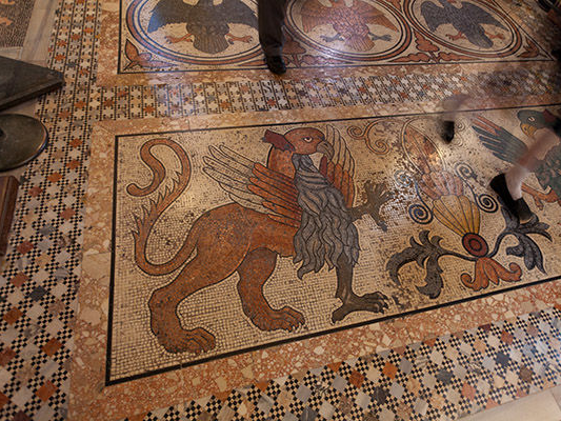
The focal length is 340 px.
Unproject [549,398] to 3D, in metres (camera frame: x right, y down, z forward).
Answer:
(0.90, 0.63, 1.12)

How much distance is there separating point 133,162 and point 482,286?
1.52m

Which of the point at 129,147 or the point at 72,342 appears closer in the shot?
the point at 72,342

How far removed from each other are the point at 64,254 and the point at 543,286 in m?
1.85

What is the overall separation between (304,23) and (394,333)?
1.97 meters

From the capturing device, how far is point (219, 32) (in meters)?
2.06

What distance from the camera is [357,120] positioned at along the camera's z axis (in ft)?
5.78

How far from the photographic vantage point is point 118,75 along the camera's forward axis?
177cm

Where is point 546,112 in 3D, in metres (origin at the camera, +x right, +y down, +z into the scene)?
(1.57, -0.58, 1.97)

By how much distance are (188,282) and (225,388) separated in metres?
0.37

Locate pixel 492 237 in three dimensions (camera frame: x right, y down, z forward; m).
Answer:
(0.92, 0.12, 1.46)

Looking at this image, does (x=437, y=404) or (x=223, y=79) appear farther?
(x=223, y=79)

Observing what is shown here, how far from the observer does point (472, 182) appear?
1.61 metres

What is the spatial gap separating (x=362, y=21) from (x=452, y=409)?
7.50 ft

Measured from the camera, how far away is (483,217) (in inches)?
59.4

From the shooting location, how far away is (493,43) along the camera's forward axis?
7.77ft

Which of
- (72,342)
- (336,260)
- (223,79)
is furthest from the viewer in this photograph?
(223,79)

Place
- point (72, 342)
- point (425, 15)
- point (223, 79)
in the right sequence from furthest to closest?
point (425, 15), point (223, 79), point (72, 342)

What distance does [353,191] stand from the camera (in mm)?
1509

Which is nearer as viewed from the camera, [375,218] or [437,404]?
[437,404]

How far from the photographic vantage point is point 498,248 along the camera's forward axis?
143 centimetres

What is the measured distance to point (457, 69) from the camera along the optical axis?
6.99 feet

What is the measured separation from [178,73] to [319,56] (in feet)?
2.72
